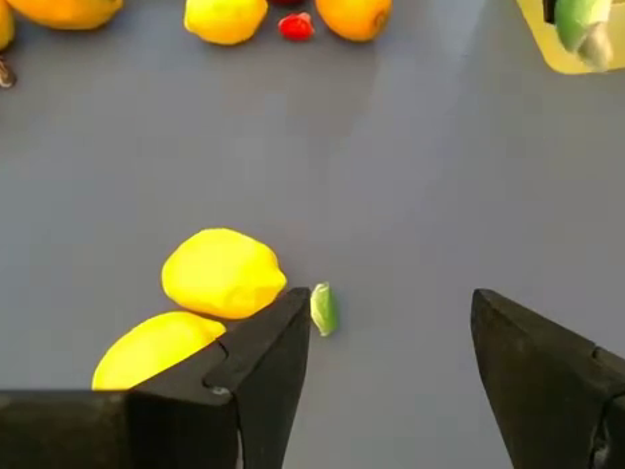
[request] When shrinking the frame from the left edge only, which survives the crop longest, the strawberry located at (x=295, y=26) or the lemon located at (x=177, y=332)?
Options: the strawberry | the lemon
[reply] the strawberry
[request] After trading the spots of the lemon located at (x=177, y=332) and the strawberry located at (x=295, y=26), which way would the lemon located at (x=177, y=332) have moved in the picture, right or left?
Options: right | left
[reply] right
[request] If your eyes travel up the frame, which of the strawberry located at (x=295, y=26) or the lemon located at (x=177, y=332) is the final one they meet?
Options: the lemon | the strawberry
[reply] the strawberry
